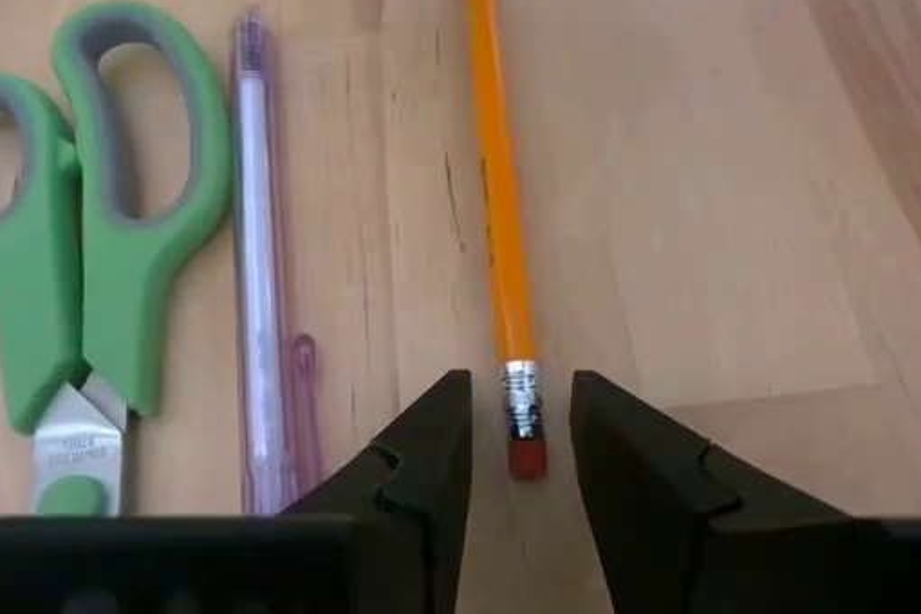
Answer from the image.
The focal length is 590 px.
With depth held fixed, what translation aligns the gripper with the orange pencil at x=495, y=181? Answer in a sentence.
You point straight at the orange pencil at x=495, y=181 after moving 6 millimetres to the left and 34 millimetres up.
So how far away from us is the orange pencil at x=495, y=181 in this picture? Answer in a sentence.
Measured from the camera, the orange pencil at x=495, y=181 is 125 millimetres away.
